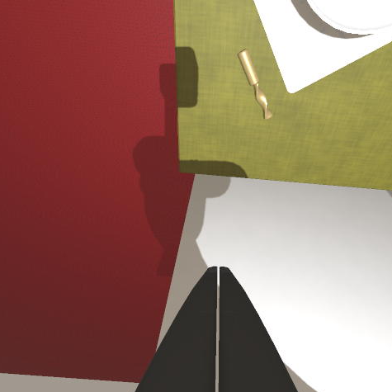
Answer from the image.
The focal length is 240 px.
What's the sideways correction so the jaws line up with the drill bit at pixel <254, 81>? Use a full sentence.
Relative to the jaws, the side-to-side position of the drill bit at pixel <254, 81> is 4.2 cm right.

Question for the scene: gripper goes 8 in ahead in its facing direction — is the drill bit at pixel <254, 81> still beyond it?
Yes

